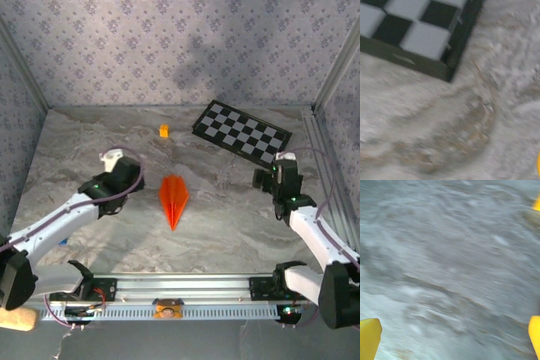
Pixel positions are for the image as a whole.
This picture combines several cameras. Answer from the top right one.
In this image, how far are the gripper's fingertips from the checkered board at (376, 4)? Reply in plain English. Answer: The checkered board at (376, 4) lies roughly 8.1 inches from the fingertips.
